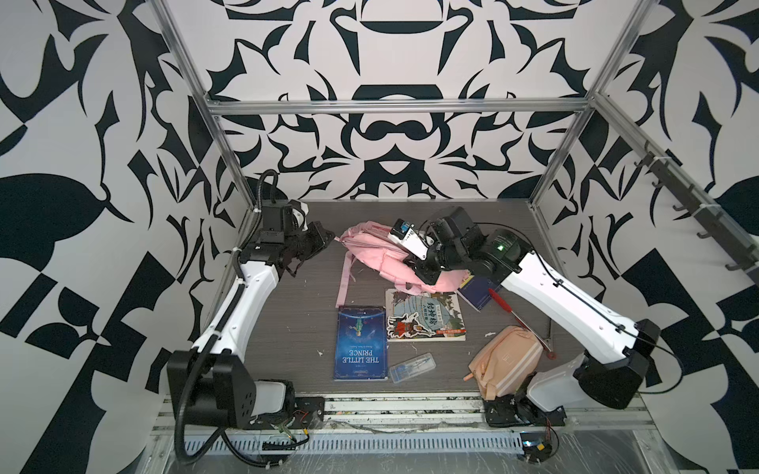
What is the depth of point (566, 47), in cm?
84.7
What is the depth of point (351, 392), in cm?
79.1
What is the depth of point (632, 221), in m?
0.816
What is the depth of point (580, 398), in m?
0.527
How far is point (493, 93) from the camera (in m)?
0.948
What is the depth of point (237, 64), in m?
0.872
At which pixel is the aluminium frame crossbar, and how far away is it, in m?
(212, 107), 0.947 m
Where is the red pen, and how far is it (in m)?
(551, 354), 0.840 m
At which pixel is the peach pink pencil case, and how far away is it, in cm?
(501, 358), 82.9 cm
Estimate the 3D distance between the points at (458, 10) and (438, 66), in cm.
14.2
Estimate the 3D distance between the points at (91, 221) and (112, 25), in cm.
43.8
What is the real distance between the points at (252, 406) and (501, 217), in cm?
108.0
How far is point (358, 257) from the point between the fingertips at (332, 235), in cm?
12.8
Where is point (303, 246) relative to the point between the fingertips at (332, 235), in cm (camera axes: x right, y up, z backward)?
-4.7, -2.4, 12.9
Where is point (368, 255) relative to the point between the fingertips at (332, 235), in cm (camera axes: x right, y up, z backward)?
10.4, -4.7, 9.8
